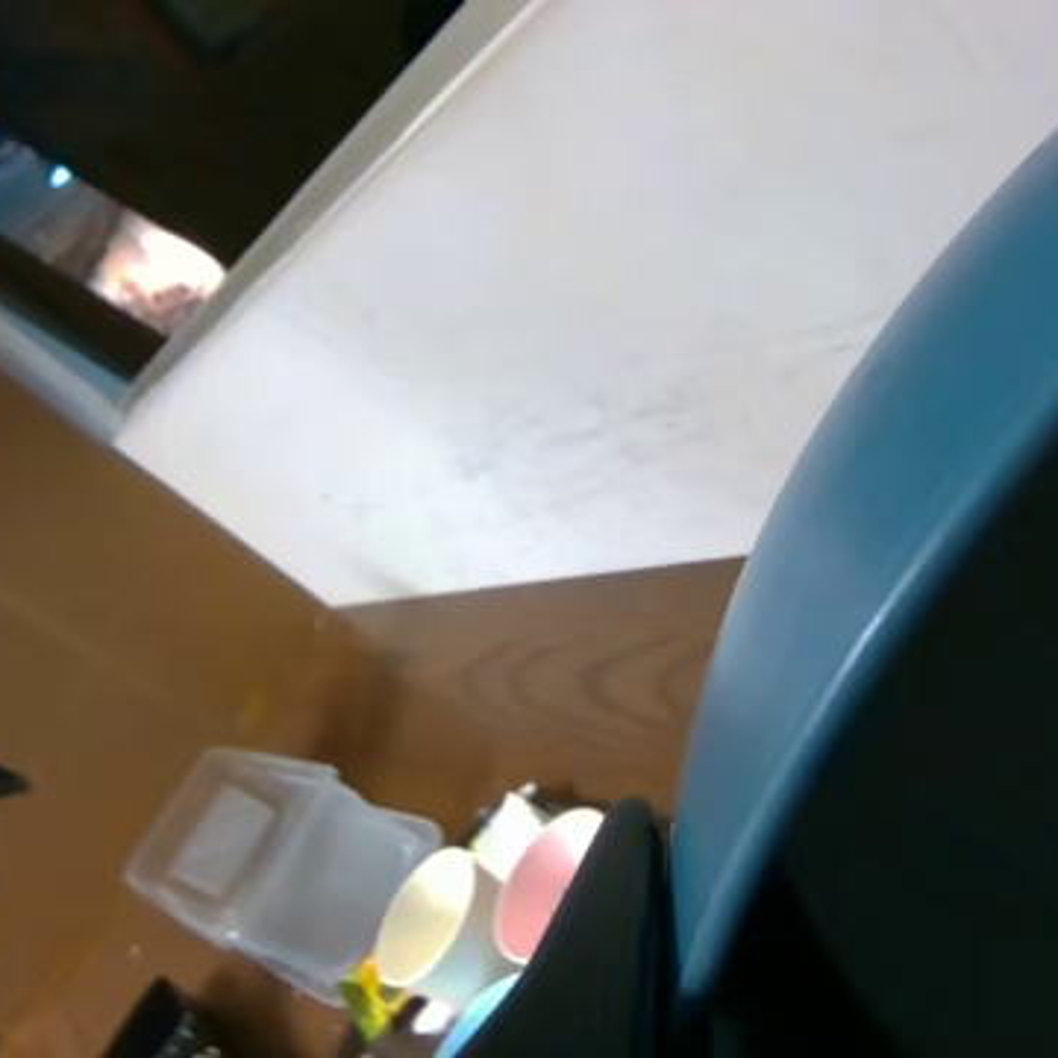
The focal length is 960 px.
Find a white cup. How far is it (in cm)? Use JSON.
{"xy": [442, 959], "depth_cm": 48.3}
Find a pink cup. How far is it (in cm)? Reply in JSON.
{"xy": [539, 856], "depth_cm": 48.6}
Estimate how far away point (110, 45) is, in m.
0.655
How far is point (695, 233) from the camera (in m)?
0.479
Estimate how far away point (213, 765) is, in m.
0.903
